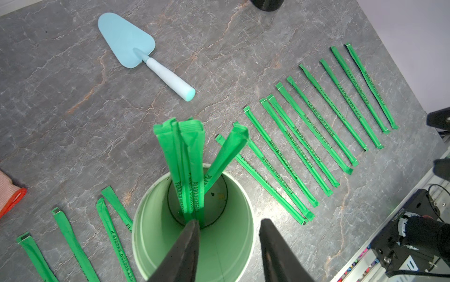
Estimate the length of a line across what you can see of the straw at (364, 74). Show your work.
Physical span ≈ 23.1 cm
Edges: (346, 43), (396, 129)
Span in the image = √((396 - 346)² + (129 - 43)²) = 99 px
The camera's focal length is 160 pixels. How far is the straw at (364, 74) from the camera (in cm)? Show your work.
Depth = focal length × physical span / span in the image = 160 × 23.1 / 99 = 37.3 cm
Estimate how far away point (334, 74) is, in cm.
37.6
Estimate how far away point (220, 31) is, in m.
0.34
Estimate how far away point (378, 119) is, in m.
0.38
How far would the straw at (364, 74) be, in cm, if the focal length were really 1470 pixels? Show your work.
Depth = focal length × physical span / span in the image = 1470 × 23.1 / 99 = 343.0 cm
